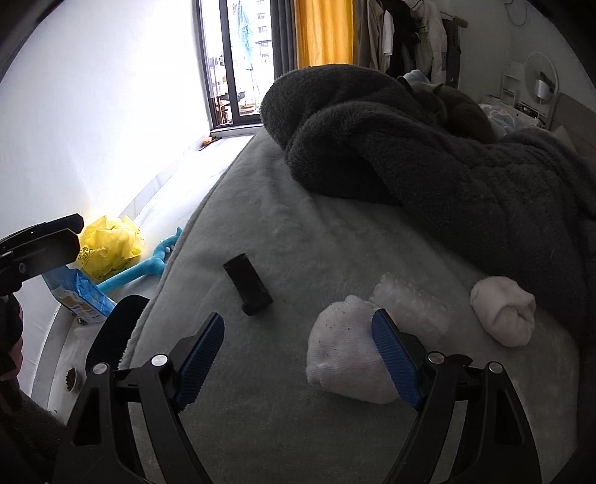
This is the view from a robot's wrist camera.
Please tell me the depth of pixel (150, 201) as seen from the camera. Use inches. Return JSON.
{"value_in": 47.0}
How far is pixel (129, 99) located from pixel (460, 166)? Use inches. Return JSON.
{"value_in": 60.5}
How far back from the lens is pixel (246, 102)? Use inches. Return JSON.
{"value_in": 74.6}
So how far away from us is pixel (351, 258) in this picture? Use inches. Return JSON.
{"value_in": 8.0}
